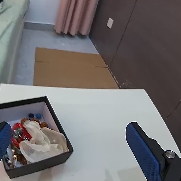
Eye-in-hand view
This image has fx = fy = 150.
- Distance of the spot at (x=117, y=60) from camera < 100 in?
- Yes.
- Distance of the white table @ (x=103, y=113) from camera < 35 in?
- Yes.
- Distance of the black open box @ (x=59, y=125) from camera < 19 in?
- Yes.
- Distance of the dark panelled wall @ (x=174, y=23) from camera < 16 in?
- No.
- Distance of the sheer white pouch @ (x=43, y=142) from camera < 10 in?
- Yes.
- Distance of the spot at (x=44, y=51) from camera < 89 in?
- Yes.
